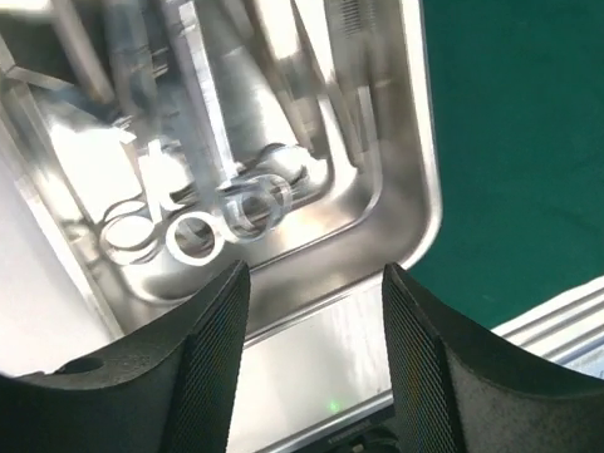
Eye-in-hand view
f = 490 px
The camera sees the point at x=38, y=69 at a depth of 18.5 cm.
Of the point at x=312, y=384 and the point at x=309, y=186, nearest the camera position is the point at x=309, y=186.
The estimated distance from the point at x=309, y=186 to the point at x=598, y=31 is 19.6 cm.
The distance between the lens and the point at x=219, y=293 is 11.9 cm.
